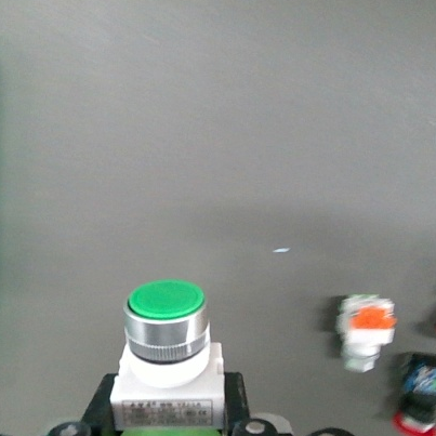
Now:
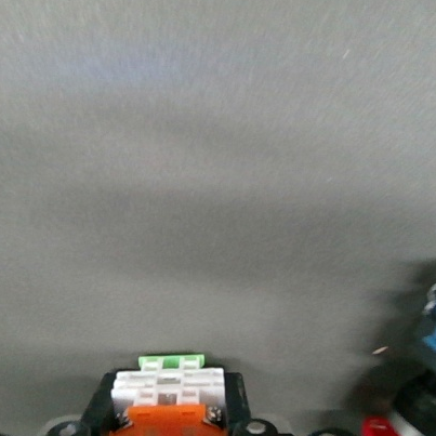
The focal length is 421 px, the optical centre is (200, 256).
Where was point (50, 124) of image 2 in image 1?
[323, 203]
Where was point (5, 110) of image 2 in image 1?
[308, 198]
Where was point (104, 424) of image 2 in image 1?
on the gripper
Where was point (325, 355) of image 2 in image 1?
[422, 296]
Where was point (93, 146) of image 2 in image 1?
[338, 211]
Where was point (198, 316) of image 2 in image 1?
[369, 278]
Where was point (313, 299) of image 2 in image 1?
[418, 272]
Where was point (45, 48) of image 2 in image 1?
[327, 176]
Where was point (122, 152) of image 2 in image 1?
[349, 213]
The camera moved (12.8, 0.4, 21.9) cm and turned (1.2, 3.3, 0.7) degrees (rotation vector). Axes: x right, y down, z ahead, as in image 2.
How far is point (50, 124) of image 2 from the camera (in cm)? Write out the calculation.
Match in image 1: (323, 203)
Lens distortion: small
Without the rotation = (323, 203) rotated by (-1.2, -3.3, -0.7) degrees = (296, 211)
Parallax in x = 296 - 50 = 246 px
Pixels from centre = 296 - 200 = 96 px
Depth = (focal length · move right - pixels from centre · move ahead) / parallax = (421 · 12.8 - 96 · 21.9) / 246 = (5388.8 - 2102.4) / 246 = 3286.4 / 246 = 13.4 cm
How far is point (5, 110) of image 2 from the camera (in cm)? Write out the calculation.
Match in image 1: (308, 198)
Lens distortion: small
Without the rotation = (308, 198) rotated by (-1.2, -3.3, -0.7) degrees = (282, 207)
Parallax in x = 282 - 5 = 277 px
Pixels from centre = 282 - 200 = 82 px
Depth = (focal length · move right - pixels from centre · move ahead) / parallax = (421 · 12.8 - 82 · 21.9) / 277 = (5388.8 - 1795.8) / 277 = 3593 / 277 = 13.0 cm
